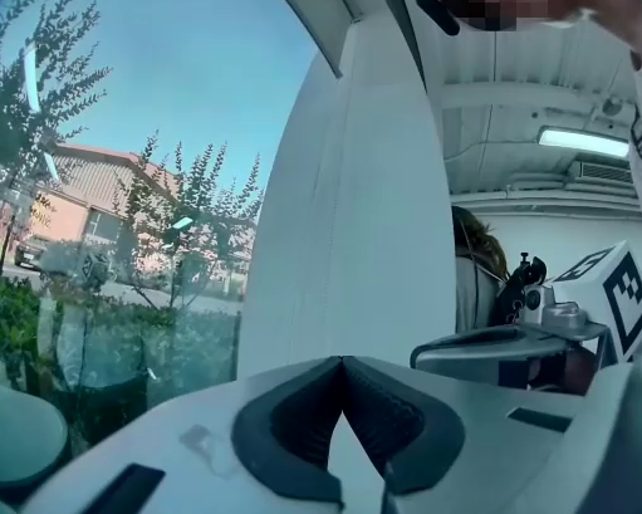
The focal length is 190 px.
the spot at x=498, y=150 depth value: 138 cm.
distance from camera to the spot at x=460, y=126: 132 cm.
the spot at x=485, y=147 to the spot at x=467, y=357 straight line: 243 cm.
